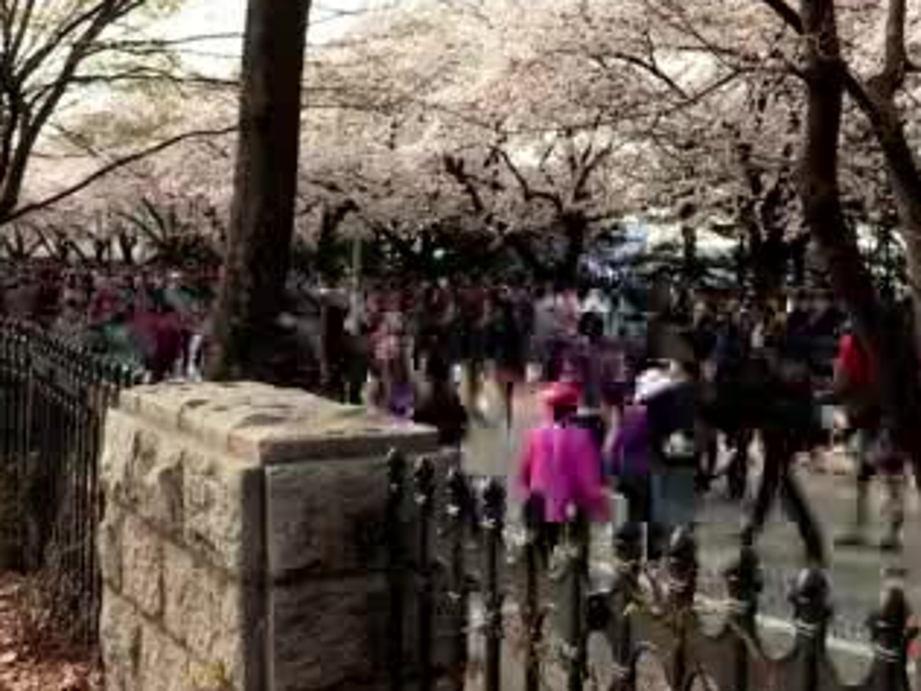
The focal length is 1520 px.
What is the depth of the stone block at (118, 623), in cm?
471.1
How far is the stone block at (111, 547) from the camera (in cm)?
478.5
